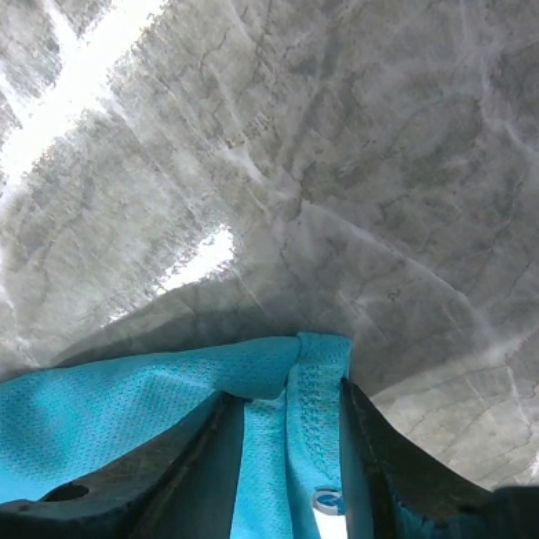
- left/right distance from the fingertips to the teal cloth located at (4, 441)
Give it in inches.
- 3.2 in to the left.
